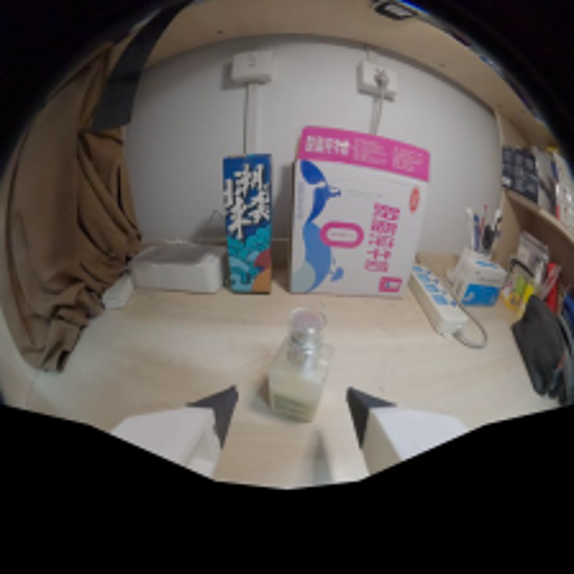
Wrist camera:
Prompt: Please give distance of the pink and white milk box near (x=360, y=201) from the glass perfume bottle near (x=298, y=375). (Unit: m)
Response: 0.266 metres

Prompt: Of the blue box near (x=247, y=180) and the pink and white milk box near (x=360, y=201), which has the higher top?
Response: the pink and white milk box

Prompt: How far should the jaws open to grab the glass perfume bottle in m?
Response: 0.041 metres

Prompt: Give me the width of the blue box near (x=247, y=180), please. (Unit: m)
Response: 0.068 metres

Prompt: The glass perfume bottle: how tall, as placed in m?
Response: 0.113 metres

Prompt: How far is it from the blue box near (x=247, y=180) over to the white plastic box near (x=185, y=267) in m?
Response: 0.186 metres

